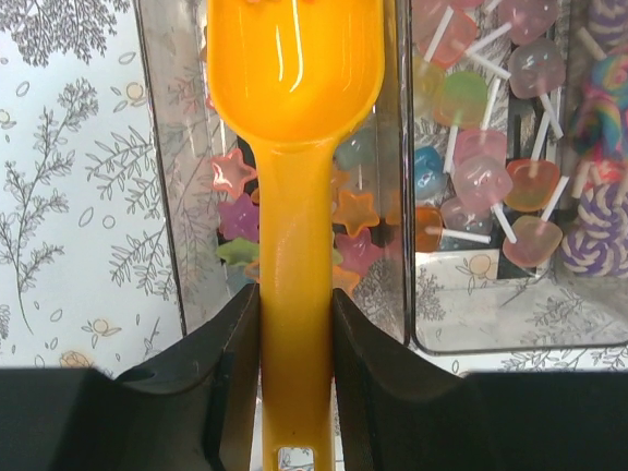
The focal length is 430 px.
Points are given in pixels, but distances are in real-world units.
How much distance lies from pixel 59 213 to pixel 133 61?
0.263 ft

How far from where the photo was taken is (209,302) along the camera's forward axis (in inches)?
8.22

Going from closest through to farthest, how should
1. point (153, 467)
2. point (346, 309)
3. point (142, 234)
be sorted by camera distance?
point (153, 467), point (346, 309), point (142, 234)

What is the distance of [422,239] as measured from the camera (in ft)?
0.627

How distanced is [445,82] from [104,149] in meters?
0.153

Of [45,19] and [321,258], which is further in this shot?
[45,19]

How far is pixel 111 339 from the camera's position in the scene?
8.44 inches

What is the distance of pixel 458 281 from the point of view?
20.4 centimetres

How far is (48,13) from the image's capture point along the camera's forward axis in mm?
181

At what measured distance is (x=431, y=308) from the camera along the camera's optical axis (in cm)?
20.8

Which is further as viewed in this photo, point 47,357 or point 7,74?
point 47,357

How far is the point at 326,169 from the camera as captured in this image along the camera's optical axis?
0.125 m

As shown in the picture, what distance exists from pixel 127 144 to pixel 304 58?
4.10 inches

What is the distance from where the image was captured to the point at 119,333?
0.700 ft

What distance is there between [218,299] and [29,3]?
155mm

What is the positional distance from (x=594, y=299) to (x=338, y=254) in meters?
0.125

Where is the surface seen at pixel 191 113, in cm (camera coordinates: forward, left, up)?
(19.0, 5.5, 5.4)

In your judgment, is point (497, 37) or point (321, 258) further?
point (497, 37)

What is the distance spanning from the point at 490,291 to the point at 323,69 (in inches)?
5.29

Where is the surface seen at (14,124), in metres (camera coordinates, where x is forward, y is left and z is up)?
(0.192, 0.138, 0.051)

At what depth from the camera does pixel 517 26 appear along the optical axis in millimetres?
173

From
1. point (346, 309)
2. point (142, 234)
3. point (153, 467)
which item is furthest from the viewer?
point (142, 234)

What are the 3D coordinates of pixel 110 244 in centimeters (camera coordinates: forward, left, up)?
(20.3, 9.9, -0.4)
